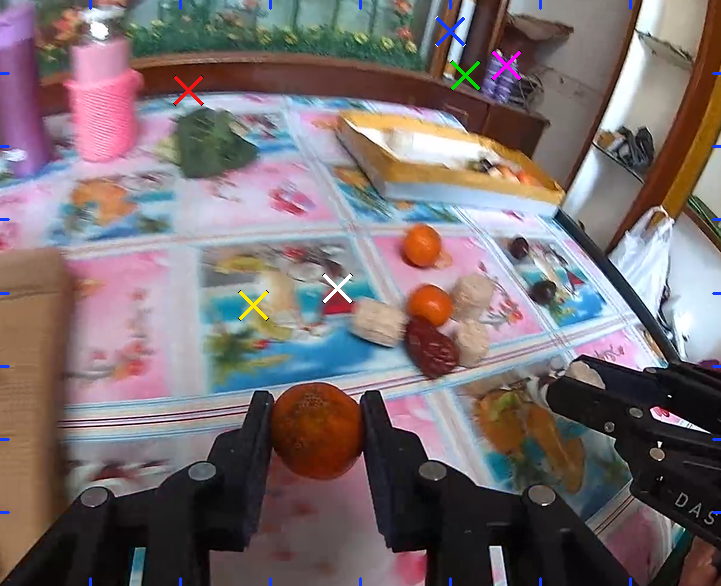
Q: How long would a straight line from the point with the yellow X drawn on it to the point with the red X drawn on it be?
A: 44.6 in.
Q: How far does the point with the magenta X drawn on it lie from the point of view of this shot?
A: 48.3 in.
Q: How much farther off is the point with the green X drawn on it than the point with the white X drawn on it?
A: 45.9 in.
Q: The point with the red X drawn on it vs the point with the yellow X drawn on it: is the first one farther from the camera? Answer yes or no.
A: Yes.
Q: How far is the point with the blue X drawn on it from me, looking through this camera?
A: 46.5 in.
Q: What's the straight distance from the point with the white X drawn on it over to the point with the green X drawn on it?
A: 64.0 in.
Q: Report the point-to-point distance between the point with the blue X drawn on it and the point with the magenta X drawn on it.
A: 10.4 in.
